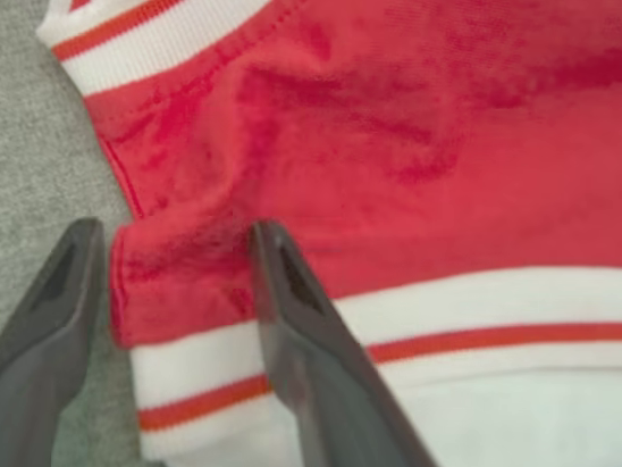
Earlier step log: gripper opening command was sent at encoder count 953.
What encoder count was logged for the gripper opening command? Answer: The gripper opening command was logged at encoder count 953.
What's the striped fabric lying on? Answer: The striped fabric is lying on a grey textured surface.
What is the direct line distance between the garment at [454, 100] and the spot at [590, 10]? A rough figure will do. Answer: 30mm.
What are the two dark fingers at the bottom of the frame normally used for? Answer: Gripping and holding objects
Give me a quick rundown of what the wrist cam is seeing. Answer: A red piece of fabric with white bands and thin red-orange stripes fills most of the view, lying on a grey textured surface. Two dark gripper fingers reach in from the bottom, one on either side of the fabric's left edge. The image is a bit blurry.
